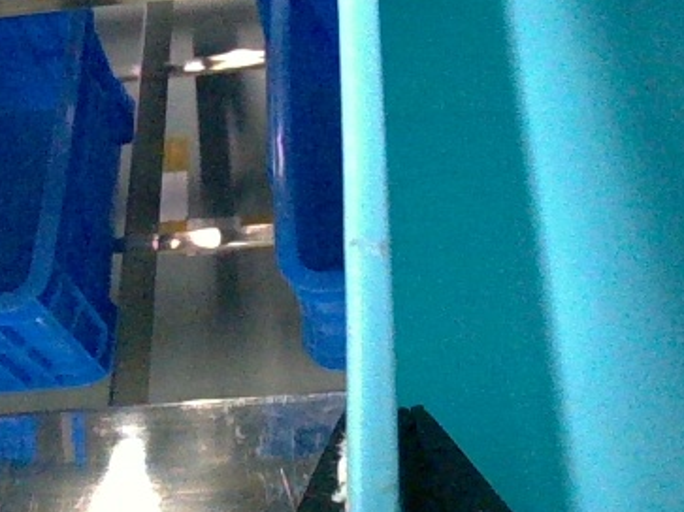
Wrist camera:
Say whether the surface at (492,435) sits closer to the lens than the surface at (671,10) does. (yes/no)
yes
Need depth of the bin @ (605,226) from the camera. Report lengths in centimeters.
17.6
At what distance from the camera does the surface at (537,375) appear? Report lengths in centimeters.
16.2
